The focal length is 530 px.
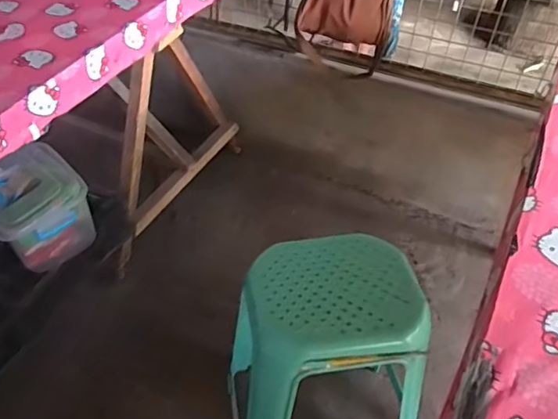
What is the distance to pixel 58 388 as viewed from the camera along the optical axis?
5.030ft

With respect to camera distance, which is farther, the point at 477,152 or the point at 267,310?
the point at 477,152

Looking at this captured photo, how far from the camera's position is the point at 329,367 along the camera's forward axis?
0.966 metres

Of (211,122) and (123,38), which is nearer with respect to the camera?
(123,38)

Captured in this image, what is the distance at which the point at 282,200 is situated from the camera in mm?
2072

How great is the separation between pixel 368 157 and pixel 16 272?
1278 millimetres

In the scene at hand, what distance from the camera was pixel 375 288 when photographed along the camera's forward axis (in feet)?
3.397

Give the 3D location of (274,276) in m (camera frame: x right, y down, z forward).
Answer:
(-0.012, 0.133, 1.047)

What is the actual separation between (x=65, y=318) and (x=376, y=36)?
1.291m

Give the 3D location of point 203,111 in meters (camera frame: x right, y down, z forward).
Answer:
(-0.277, -0.352, 1.882)

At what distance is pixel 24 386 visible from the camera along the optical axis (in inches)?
57.80

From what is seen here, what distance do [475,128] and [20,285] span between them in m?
1.537

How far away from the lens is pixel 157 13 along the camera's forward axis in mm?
1333

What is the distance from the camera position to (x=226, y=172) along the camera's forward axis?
204.2cm

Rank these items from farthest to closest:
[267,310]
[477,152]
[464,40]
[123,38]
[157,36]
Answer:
[477,152]
[464,40]
[157,36]
[123,38]
[267,310]

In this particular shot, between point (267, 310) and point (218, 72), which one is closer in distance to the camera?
point (267, 310)

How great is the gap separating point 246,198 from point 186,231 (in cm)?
26.5

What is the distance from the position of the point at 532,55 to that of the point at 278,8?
0.822 metres

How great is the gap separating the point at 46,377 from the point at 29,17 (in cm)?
101.1

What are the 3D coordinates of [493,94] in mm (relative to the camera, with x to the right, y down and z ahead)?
(691, -375, 1784)

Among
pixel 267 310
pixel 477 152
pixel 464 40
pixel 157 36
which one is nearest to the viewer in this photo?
pixel 267 310

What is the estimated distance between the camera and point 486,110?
184.0cm

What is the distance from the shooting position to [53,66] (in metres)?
1.101
